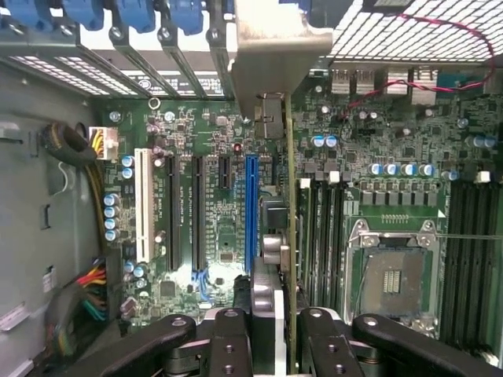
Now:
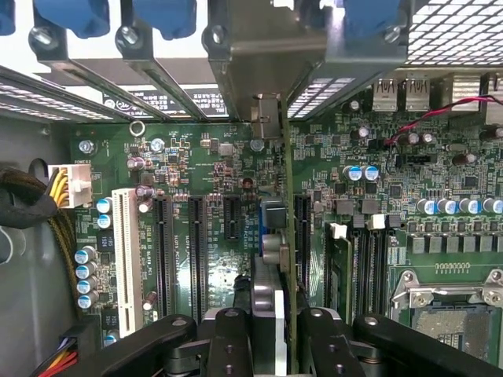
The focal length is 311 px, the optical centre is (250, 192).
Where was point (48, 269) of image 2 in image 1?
[84, 207]
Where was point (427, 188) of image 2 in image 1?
[375, 156]
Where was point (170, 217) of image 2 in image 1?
[177, 171]
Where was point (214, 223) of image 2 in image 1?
[211, 178]
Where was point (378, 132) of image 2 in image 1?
[338, 111]
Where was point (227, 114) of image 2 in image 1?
[223, 94]
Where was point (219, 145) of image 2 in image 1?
[216, 118]
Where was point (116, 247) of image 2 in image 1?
[136, 193]
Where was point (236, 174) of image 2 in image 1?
[228, 140]
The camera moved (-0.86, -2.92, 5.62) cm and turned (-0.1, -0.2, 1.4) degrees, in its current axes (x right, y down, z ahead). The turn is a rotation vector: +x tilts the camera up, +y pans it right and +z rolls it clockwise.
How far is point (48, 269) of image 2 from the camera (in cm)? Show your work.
Same point in image 1: (84, 207)
Lens distortion: small
With the camera's turn undone = (84, 207) rotated by (0.1, 0.2, -1.4) degrees = (86, 210)
Shift in y = 210 - 269 = -59 px
Pixels from centre = 210 - 192 = 18 px
Depth = (focal length · move down - pixels from centre · move ahead) / shift = (311 · (-2.92) - 18 · 5.62) / (-59) = (-908.12 - 101.16) / (-59) = -1009.28 / (-59) = 17.1 cm
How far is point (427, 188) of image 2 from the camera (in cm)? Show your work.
Same point in image 1: (375, 156)
Lens distortion: small
With the camera's turn undone = (375, 156) rotated by (0.1, 0.2, -1.4) degrees = (375, 152)
Shift in x = 375 - 427 = -52 px
Pixels from centre = 375 - 250 = 125 px
Depth = (focal length · move right - pixels from centre · move ahead) / shift = (311 · (-0.86) - 125 · 5.62) / (-52) = (-267.46 - 702.5) / (-52) = -969.96 / (-52) = 18.7 cm
